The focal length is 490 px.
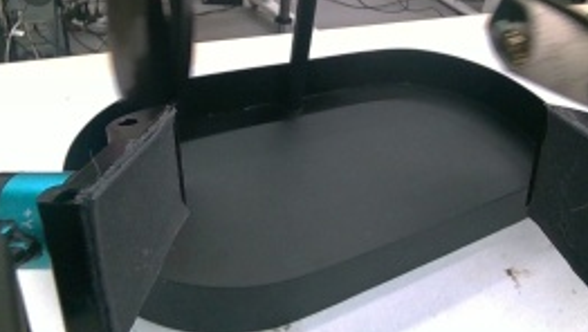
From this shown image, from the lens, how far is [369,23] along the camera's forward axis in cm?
213.1

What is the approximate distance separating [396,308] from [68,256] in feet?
0.563

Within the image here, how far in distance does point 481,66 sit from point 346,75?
0.327 feet

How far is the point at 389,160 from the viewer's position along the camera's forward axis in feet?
0.973

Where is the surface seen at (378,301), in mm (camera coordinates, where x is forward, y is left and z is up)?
(218, -37, -60)

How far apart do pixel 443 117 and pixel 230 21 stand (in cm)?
177.3

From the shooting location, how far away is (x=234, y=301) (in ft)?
0.607

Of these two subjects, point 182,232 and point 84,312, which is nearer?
point 84,312

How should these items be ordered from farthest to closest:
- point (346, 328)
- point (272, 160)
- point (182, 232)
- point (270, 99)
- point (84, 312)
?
point (270, 99) > point (272, 160) > point (182, 232) > point (346, 328) > point (84, 312)

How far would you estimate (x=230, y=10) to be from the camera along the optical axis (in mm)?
2077

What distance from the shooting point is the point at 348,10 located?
223.4cm

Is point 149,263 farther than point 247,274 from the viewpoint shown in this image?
No

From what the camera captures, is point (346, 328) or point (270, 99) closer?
point (346, 328)

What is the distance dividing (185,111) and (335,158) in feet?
0.312

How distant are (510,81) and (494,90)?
0.013 m

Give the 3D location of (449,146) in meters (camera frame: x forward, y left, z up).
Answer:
(0.315, -0.102, 0.013)

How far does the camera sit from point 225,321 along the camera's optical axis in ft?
0.630

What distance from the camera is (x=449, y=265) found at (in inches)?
9.39

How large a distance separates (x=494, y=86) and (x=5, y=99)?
33.5 cm

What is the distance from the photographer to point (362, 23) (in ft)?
6.954

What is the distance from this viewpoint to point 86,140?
0.786 feet

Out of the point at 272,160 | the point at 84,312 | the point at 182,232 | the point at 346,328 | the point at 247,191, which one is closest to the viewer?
the point at 84,312

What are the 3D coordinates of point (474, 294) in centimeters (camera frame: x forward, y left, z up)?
(22.7, -8.4, -6.0)
